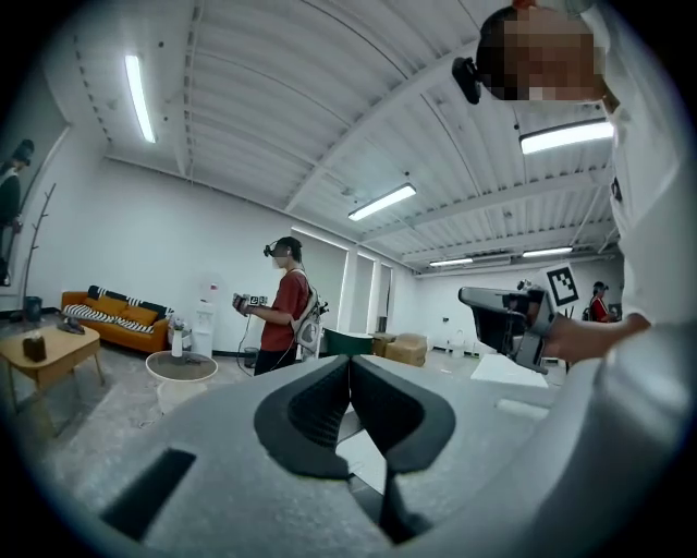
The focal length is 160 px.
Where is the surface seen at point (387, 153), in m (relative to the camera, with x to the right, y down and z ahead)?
(0.441, -1.430, 1.672)

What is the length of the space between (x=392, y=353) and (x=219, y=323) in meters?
3.219

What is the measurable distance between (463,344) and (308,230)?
5073mm

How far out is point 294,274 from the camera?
1.089m

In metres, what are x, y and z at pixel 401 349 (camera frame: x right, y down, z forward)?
(1.013, 1.489, 3.002)

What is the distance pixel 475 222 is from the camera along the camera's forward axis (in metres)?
2.629

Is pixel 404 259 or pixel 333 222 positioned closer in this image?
pixel 333 222

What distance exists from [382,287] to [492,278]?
3.196m

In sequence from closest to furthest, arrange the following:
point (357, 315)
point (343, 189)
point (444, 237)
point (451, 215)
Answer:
1. point (343, 189)
2. point (451, 215)
3. point (444, 237)
4. point (357, 315)

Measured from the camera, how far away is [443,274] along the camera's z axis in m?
4.602

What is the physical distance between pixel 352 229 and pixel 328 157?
2190mm

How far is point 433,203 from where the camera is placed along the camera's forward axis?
7.927 ft

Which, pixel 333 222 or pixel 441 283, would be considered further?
pixel 441 283

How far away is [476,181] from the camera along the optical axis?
1.720 meters

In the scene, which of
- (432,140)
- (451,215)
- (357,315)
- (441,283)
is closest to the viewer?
(432,140)

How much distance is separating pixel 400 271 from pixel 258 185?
440.7 cm

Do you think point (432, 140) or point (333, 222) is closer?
point (432, 140)

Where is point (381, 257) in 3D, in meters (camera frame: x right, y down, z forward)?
(0.942, -0.477, 4.801)

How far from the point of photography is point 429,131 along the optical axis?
1.272m

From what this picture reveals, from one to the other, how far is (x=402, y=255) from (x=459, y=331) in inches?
111.71

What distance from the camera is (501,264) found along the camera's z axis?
3436mm

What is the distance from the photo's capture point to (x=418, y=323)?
5073 mm

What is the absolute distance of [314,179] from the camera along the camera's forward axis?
200.9 cm
